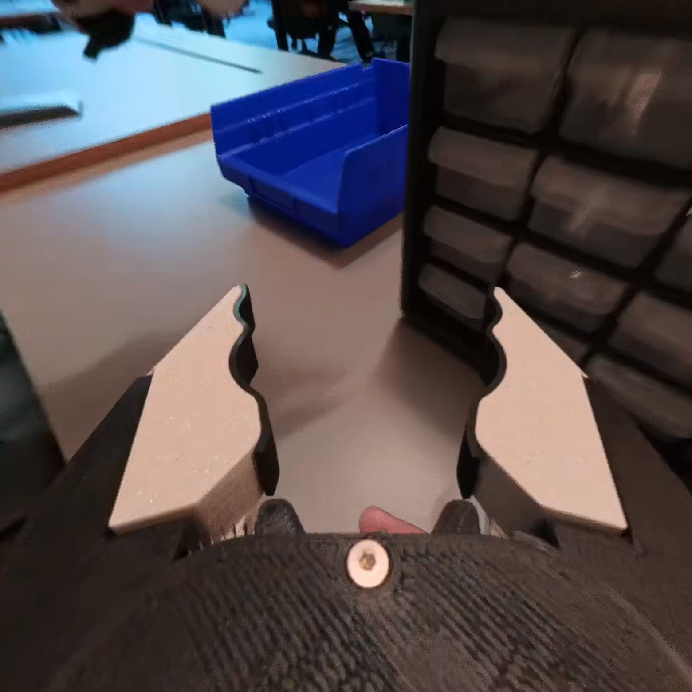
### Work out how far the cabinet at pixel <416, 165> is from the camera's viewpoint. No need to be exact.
8 in

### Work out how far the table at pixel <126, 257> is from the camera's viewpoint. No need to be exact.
15 in

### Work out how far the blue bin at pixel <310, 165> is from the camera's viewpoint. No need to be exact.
20 in

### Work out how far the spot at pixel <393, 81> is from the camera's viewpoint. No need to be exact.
19 in

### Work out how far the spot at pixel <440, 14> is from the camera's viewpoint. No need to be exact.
5 in

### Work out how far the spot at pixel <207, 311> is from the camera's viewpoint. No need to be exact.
13 in

